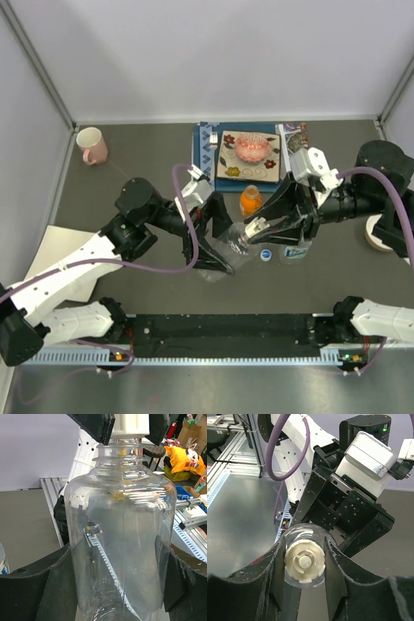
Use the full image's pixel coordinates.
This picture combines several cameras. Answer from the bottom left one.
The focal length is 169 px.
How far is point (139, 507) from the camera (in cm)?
7.7
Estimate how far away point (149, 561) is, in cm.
8.9
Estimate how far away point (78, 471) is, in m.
0.431
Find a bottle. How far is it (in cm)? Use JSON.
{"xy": [121, 534], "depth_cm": 8.0}
